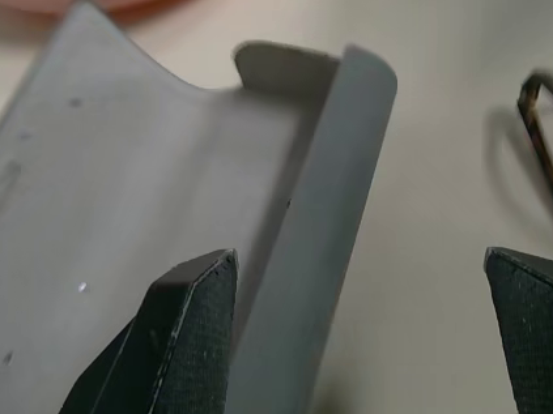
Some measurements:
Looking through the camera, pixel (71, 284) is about 17 cm away.
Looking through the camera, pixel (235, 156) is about 18 cm away.
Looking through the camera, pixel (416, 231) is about 15 cm away.
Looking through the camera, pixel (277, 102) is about 18 cm away.
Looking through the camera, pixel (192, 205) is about 17 cm away.
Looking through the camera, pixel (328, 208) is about 14 cm away.
